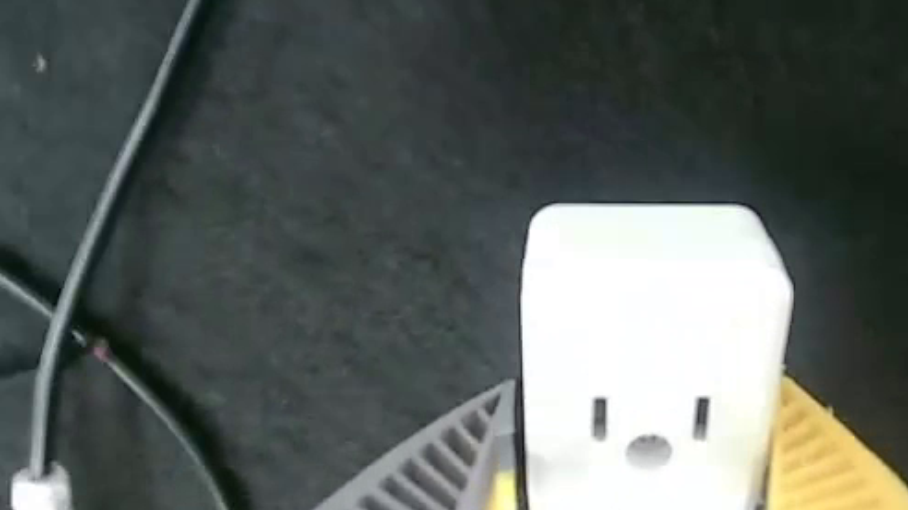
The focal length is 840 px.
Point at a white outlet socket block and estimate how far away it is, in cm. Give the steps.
Pixel: (652, 305)
Opposite edges: (525, 406), (776, 406)
Size in the image = 776 − 525 = 251 px
True size ≈ 3.3 cm
Distance = focal length × true size ÷ size in the image = 840 × 3.3 ÷ 251 = 11.0 cm
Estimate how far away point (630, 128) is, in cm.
14.8
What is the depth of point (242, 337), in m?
0.166
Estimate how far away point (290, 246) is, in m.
0.160
